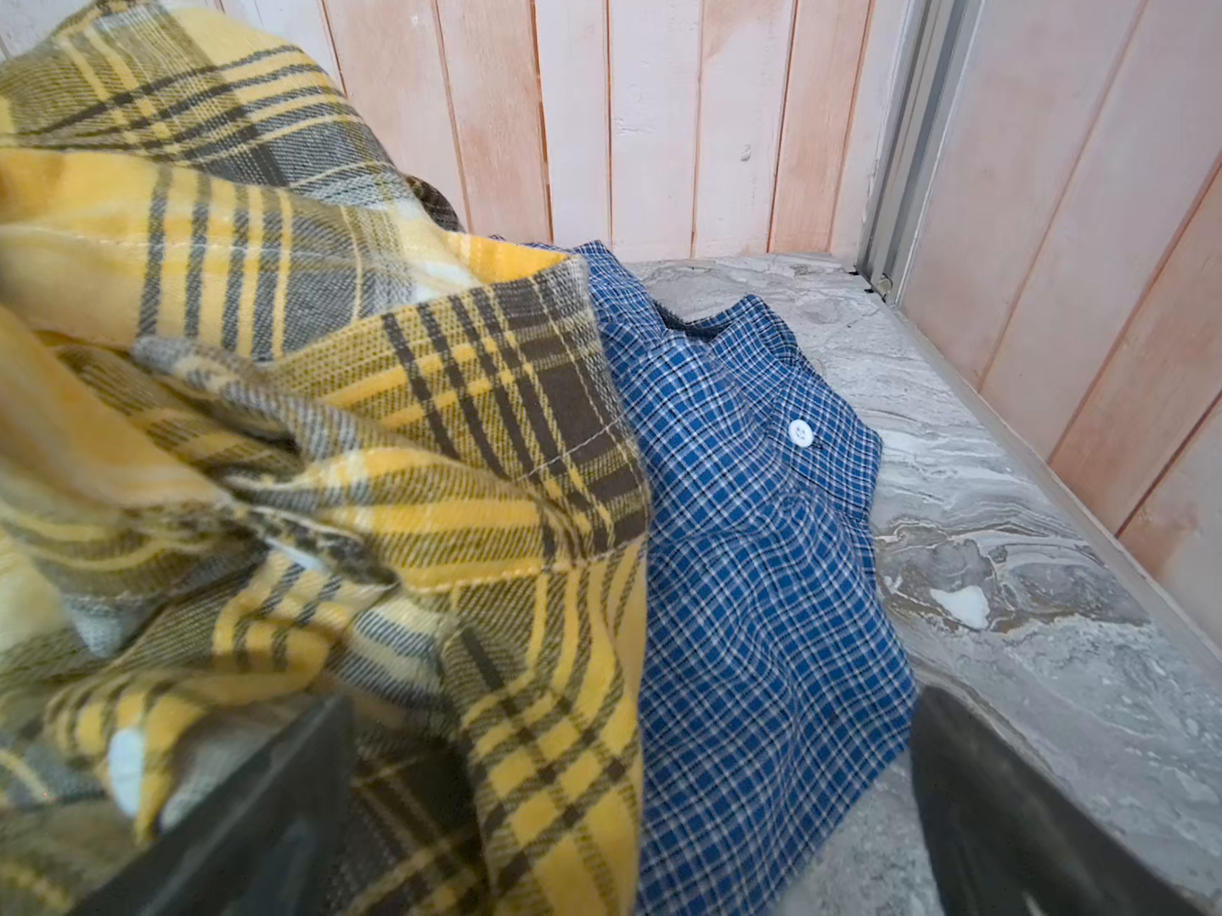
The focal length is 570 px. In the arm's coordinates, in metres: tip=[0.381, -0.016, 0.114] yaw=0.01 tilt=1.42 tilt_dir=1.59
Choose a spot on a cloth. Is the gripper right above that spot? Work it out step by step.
Cloth: at (779, 677)
Going straight down, the gripper lands at: (635, 891)
Error right in the image ≈ 0.047 m
Error up in the image ≈ 0.051 m
Image right, in the arm's axes = (cos(yaw), sin(yaw)) = (cos(0.01), sin(0.01)) = (1.000, 0.010)
Image up, in the arm's axes = (-sin(yaw), cos(yaw)) = (-0.010, 1.000)
Move = error right × image right + error up × image up = 0.047 × (1.000, 0.010) + 0.051 × (-0.010, 1.000) = (0.046, 0.051) m
Goal = tip + move = (0.381, -0.016) + (0.046, 0.051) = (0.427, 0.035) m
Length of the move = √(0.046² + 0.051²) = 0.069 m
Lined up (within 0.02 m)? 0.069 ≥ 0.02, so no
